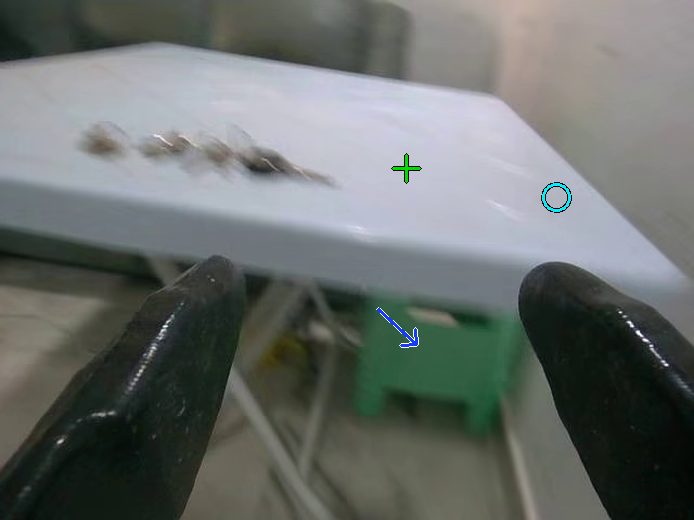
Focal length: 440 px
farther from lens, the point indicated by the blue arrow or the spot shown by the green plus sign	The point indicated by the blue arrow
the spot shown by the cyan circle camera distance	393 mm
